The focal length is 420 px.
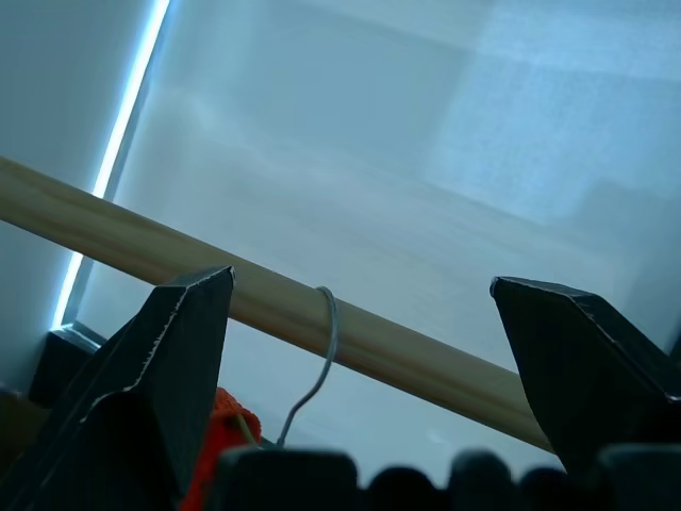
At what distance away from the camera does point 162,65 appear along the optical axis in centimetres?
82.0

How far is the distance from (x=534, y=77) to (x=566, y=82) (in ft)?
0.15

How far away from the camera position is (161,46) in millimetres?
818

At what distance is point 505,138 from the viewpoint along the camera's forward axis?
25.72 inches

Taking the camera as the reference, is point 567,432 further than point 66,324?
No

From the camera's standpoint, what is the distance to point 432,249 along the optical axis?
0.69 metres

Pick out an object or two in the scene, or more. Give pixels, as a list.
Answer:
- wire hanger (332, 342)

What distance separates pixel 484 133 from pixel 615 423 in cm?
66.2

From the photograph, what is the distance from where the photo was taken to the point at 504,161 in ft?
2.15

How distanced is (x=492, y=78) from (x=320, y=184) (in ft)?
1.06

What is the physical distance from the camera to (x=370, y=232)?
720 mm

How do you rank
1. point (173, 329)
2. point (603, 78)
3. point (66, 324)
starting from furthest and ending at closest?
point (66, 324), point (603, 78), point (173, 329)

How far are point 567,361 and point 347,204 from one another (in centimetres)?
66.1

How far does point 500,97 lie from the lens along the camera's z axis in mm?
650

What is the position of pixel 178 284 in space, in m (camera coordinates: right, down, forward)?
(-0.030, 0.006, 0.081)

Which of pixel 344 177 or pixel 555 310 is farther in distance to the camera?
pixel 344 177

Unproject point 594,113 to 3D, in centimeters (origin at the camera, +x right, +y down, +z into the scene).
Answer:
(38.6, -21.0, 61.9)

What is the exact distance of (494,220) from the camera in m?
0.67
